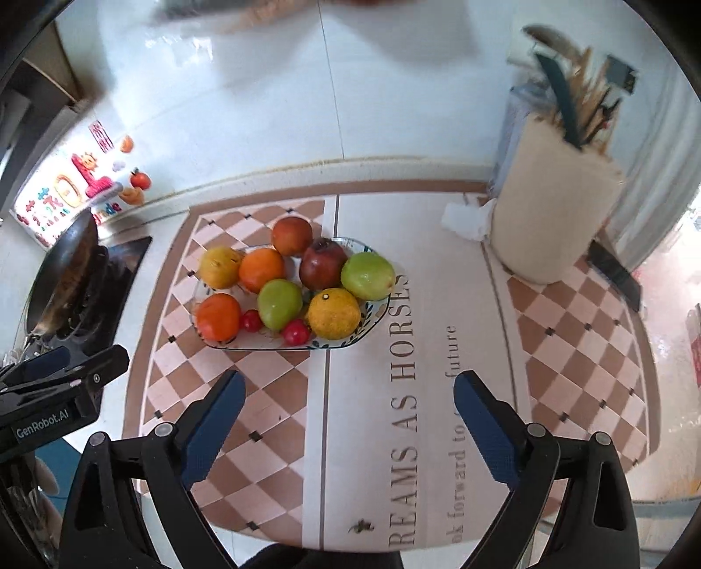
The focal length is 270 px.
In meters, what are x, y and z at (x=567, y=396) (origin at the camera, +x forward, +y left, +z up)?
(0.248, -0.286, -0.131)

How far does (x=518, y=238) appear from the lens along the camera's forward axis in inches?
11.91

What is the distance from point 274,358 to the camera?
32.5 cm

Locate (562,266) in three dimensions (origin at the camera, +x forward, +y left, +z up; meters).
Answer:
(0.290, -0.301, 0.042)

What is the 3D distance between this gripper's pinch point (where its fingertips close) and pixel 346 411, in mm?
182

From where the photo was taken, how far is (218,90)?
0.967 ft

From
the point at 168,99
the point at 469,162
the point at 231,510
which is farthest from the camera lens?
the point at 469,162

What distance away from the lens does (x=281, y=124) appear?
0.370 metres

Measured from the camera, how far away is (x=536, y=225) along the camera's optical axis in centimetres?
26.7

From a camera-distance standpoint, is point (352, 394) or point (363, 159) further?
point (363, 159)

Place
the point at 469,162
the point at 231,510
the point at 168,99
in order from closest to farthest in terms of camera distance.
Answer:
the point at 231,510
the point at 168,99
the point at 469,162

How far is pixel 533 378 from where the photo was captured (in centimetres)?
27.1

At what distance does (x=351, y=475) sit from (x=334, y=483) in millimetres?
21

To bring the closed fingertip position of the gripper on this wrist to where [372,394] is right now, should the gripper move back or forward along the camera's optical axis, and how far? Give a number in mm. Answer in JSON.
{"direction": "forward", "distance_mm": 163}

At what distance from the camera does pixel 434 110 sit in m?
0.339

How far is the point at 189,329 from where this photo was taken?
1.178ft

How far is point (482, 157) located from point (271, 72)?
1.275 ft

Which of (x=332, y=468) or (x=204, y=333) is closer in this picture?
(x=332, y=468)

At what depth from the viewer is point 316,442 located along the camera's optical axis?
0.271 m

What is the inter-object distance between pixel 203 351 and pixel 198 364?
2.1 centimetres

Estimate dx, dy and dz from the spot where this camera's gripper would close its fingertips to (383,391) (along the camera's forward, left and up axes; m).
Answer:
(0.163, -0.038, -0.071)

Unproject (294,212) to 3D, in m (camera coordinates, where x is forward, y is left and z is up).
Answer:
(0.450, 0.095, 0.148)

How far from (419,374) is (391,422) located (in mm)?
64

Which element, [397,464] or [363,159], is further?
[363,159]

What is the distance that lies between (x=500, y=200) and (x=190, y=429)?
0.413 metres

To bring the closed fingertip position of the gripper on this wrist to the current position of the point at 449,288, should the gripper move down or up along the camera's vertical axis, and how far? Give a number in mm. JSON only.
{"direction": "up", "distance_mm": 48}

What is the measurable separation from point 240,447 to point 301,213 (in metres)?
0.372
